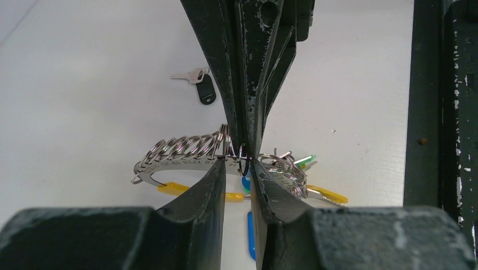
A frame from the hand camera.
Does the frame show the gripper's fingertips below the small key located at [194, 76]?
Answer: Yes.
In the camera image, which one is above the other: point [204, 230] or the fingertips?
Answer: The fingertips.
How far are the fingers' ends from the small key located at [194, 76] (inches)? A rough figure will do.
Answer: 9 inches.
